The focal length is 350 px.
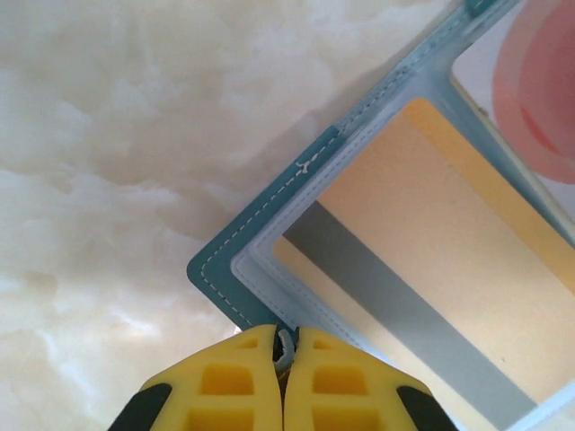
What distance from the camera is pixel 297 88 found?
98mm

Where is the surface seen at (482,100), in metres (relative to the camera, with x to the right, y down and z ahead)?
(0.049, -0.029, 0.086)

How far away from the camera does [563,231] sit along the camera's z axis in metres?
0.090

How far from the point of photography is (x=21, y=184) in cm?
11.2

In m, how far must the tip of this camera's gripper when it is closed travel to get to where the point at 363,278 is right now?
0.028

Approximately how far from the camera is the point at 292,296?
0.098 meters

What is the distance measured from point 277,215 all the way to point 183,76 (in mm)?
48

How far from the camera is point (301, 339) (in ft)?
0.271

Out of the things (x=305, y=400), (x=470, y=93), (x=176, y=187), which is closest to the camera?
(x=305, y=400)

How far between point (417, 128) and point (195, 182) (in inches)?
2.52

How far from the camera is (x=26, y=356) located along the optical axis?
5.09 inches

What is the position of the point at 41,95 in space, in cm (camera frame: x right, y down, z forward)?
(-7.1, -3.7, 10.4)

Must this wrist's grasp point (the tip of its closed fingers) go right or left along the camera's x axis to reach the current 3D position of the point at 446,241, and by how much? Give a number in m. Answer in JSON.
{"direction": "right", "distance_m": 0.042}

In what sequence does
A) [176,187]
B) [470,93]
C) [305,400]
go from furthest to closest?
[176,187], [470,93], [305,400]

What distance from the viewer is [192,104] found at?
0.101m

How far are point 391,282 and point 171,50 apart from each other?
8.8 centimetres

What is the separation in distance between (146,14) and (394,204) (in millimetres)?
84

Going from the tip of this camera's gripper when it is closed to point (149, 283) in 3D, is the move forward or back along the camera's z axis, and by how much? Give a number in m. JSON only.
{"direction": "forward", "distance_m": 0.024}

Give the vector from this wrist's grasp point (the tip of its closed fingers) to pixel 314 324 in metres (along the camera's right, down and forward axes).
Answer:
(0.008, -0.004, 0.006)

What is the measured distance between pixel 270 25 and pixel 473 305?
0.093 m

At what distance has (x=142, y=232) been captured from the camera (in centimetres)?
11.3

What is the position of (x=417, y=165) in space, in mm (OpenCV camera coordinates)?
(33, -13, 87)

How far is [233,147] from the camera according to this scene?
0.340ft

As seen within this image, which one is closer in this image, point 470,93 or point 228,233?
point 470,93

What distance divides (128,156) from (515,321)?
0.393 feet
